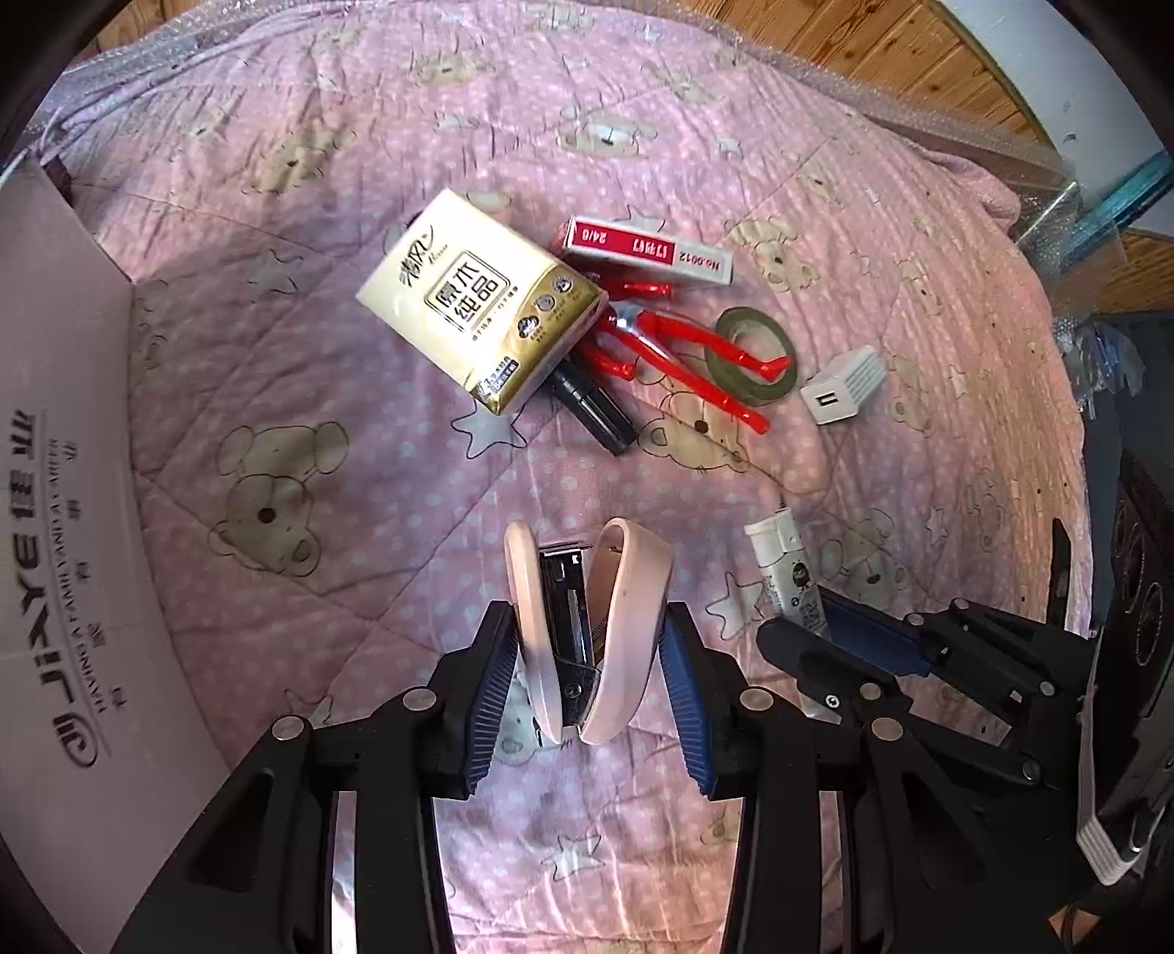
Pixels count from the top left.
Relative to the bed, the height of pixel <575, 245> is 3.4 cm.
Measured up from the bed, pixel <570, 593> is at 5.8 cm.
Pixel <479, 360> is 2.6 cm above the bed.
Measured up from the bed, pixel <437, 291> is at 2.9 cm.
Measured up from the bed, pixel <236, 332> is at 0.0 cm.
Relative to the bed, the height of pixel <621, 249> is 3.4 cm.
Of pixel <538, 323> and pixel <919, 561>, pixel <538, 323> is higher.
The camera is 16.2 cm above the bed.
